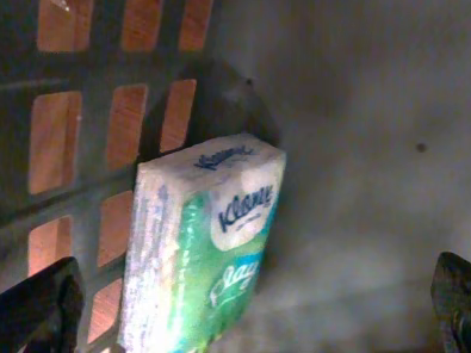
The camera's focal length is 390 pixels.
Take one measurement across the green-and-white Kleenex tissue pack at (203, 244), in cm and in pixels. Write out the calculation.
Actual span ~ 4.8 cm
Edges: (130, 236), (262, 252)
Span in the image = sqrt((262 - 130)**2 + (252 - 236)**2) = 133 px
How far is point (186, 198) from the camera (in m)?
0.11
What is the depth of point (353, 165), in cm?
14.1
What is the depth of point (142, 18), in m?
0.11
